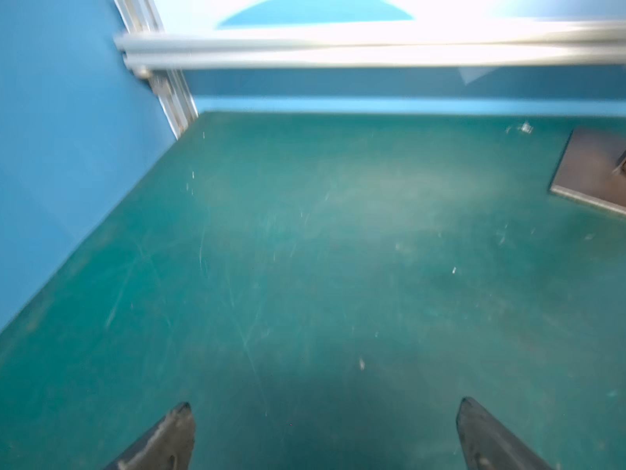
Is pixel (x=595, y=423) less than 9 cm out from the lens? (Y/N)
N
Distance from the dark base plate at (x=604, y=190) to pixel (x=75, y=265)?
46.5 cm
Tell me the distance between pixel (x=317, y=325) and pixel (x=71, y=368).
15.9 cm
Can you tell how far pixel (x=212, y=148) is from the camera?
33.7 cm
Which one is closer to the lens, pixel (x=76, y=81) or pixel (x=400, y=231), in this image?
Pixel (x=400, y=231)
